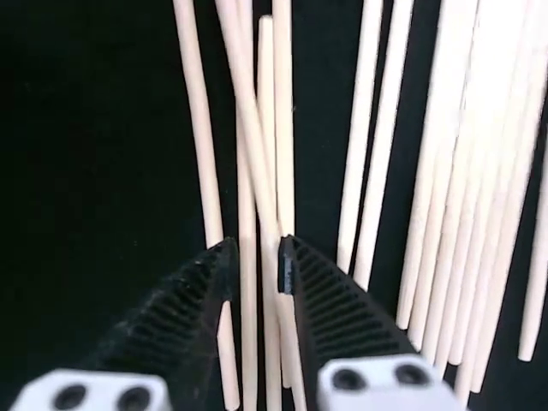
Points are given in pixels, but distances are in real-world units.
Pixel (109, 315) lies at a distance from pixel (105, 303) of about 5 mm.
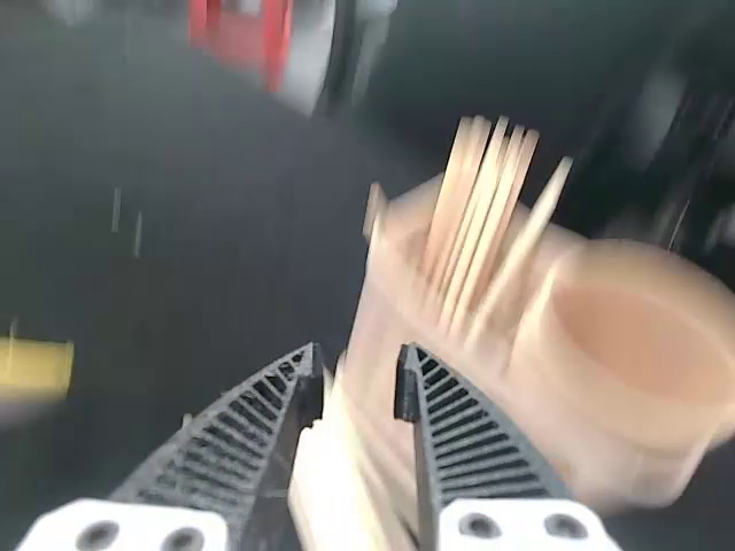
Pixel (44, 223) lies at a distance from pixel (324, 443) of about 254 mm.
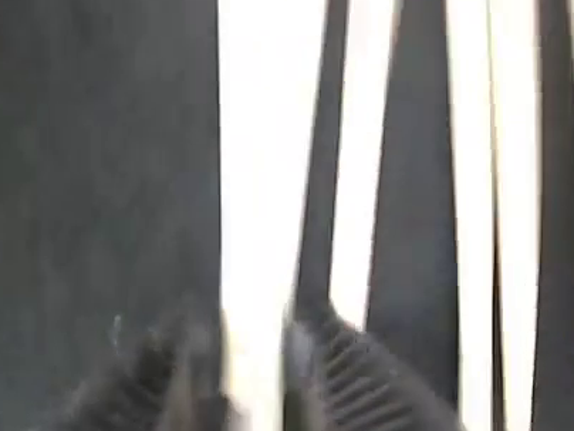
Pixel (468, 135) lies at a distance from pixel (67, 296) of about 76 mm.
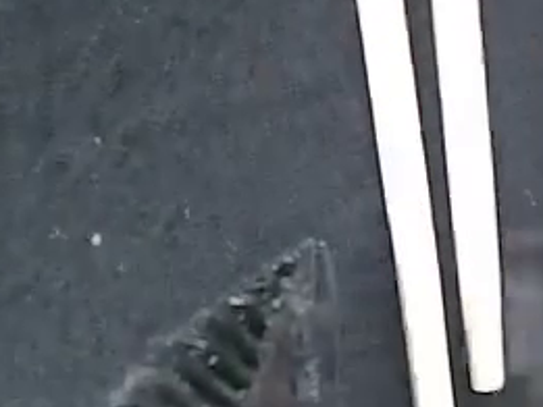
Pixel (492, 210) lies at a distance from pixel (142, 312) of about 58 mm.
